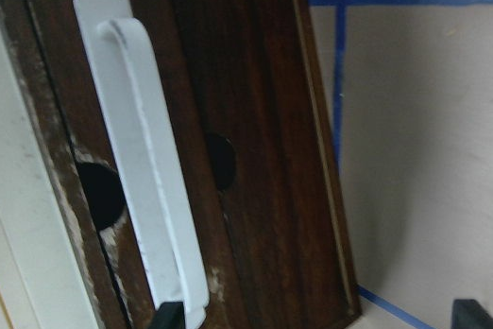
**Question:** What's the planar correction from the current tool axis to the handle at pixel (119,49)?
[1] 0.101 metres left, 0.099 metres down
[2] 0.101 metres right, 0.099 metres down
[3] 0.101 metres right, 0.099 metres up
[4] 0.101 metres left, 0.099 metres up
**Answer:** [4] 0.101 metres left, 0.099 metres up

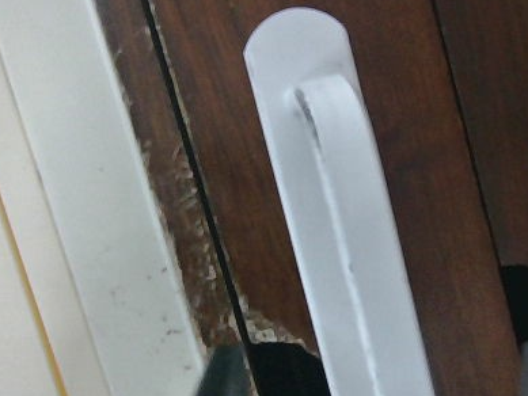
**Question:** What's the planar correction from the current tool axis to the white bar handle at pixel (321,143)?
[1] 0.015 metres left, 0.054 metres up
[2] 0.015 metres left, 0.054 metres down
**Answer:** [1] 0.015 metres left, 0.054 metres up

